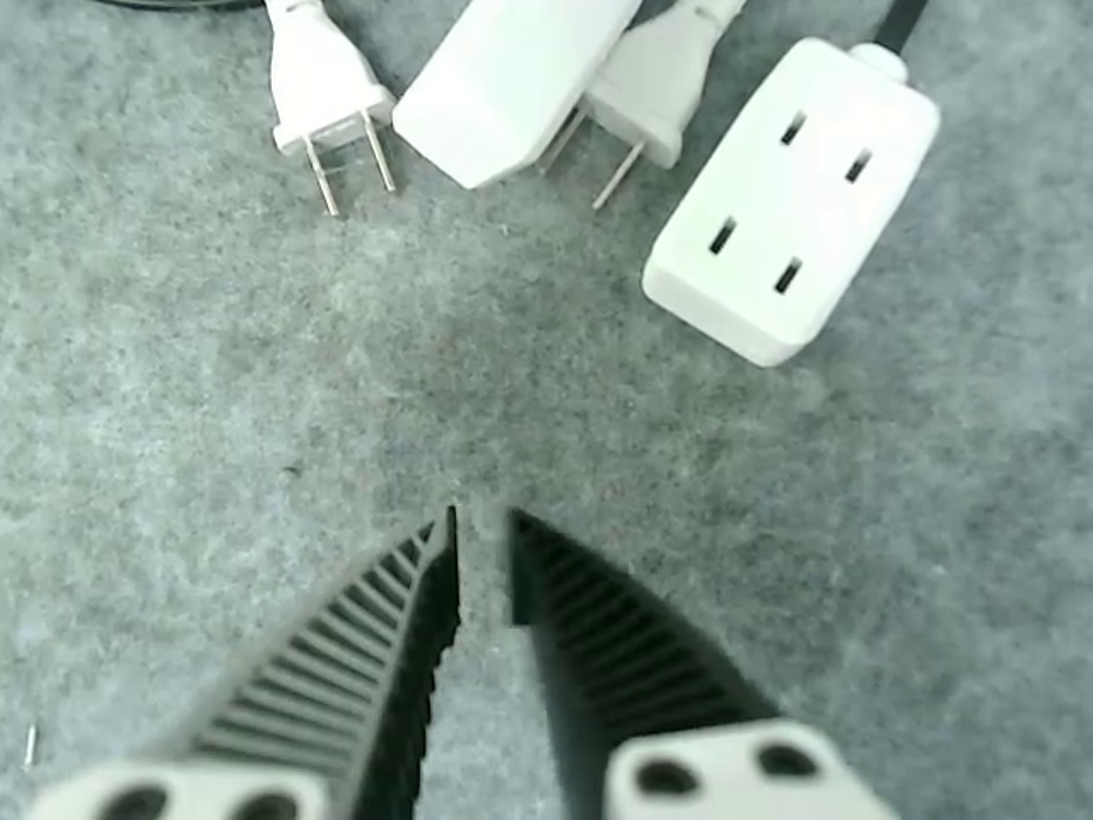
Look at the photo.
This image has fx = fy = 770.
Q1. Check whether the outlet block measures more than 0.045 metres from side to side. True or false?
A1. false

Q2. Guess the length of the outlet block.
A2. 0.052 metres

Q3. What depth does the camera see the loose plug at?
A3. 0.118 metres

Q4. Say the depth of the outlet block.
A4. 0.102 metres

